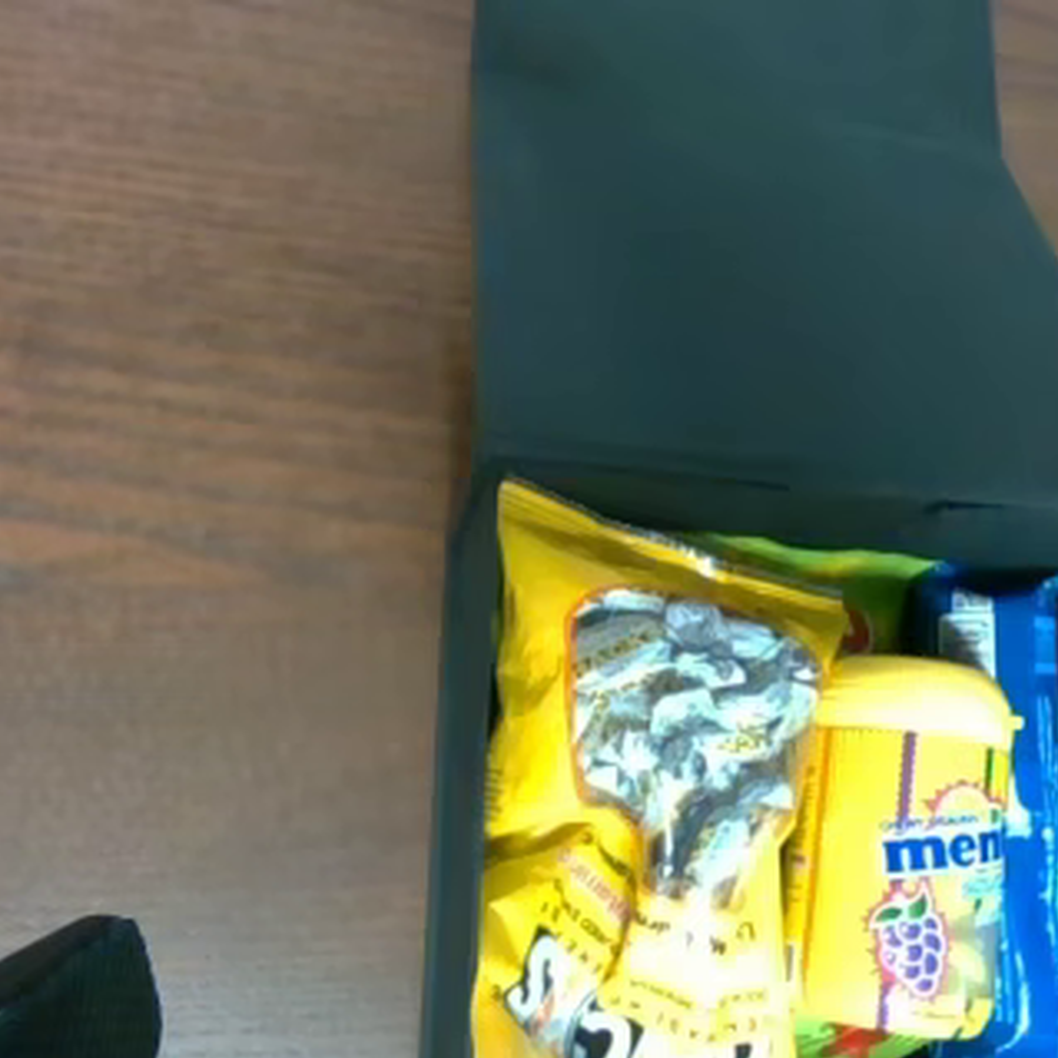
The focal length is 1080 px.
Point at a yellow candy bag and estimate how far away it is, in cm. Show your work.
Position in the image: (664, 648)
Edges: (485, 827), (776, 843)
Span in the image = √((776 - 485)² + (843 - 827)²) = 291 px
True span ≈ 7.2 cm
Distance from the camera = focal length × true span / span in the image = 1080 × 7.2 / 291 = 26.7 cm
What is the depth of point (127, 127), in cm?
32.8
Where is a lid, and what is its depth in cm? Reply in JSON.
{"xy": [781, 313], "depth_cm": 30.6}
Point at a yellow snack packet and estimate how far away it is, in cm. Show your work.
Position in the image: (900, 844)
Edges: (881, 1030), (915, 660)
Span in the image = √((915 - 881)² + (1030 - 660)²) = 372 px
True span ≈ 9.2 cm
Distance from the camera = focal length × true span / span in the image = 1080 × 9.2 / 372 = 26.7 cm
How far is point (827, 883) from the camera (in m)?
0.268
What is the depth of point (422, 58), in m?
0.358
